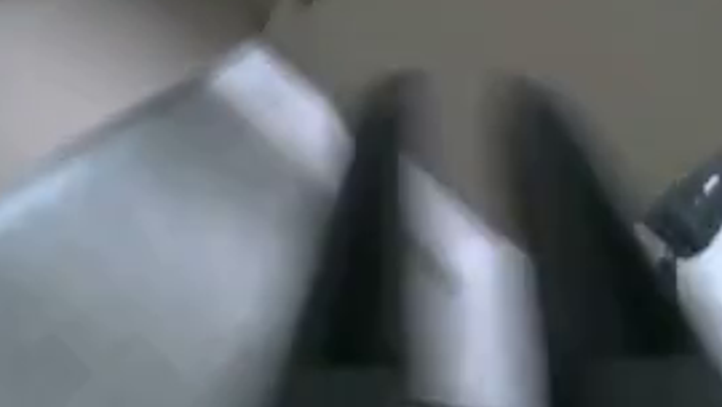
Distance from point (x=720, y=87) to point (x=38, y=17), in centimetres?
59.1 centimetres
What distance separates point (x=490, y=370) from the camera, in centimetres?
95.2 centimetres
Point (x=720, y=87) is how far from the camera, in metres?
0.605 metres
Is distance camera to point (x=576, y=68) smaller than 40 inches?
yes
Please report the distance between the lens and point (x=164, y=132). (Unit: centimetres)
92.5 centimetres
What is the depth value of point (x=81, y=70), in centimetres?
79.8 centimetres
